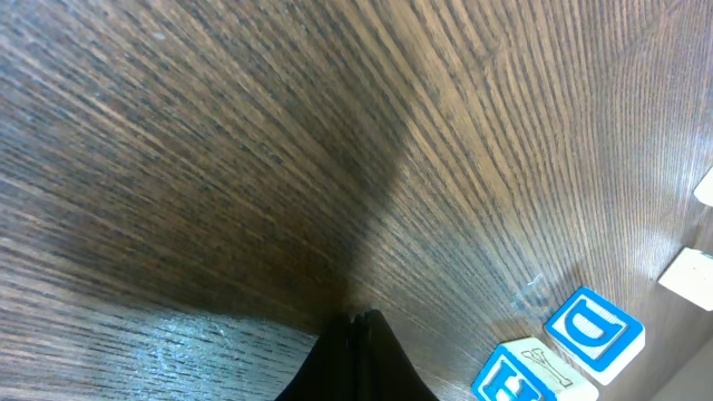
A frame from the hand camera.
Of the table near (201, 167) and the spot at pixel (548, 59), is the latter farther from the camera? yes
